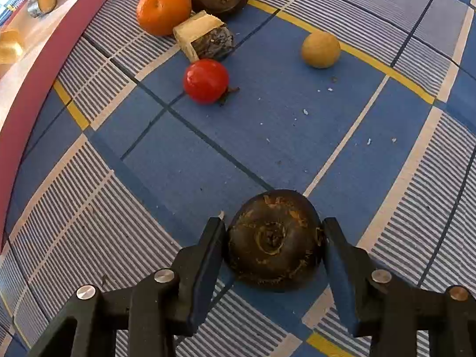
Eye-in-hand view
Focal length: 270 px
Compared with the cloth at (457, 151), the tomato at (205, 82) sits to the left in the photo.
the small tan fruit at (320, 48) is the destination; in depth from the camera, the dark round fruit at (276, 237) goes farther
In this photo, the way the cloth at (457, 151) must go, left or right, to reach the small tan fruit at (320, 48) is left.
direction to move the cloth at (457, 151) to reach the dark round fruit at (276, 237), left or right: left
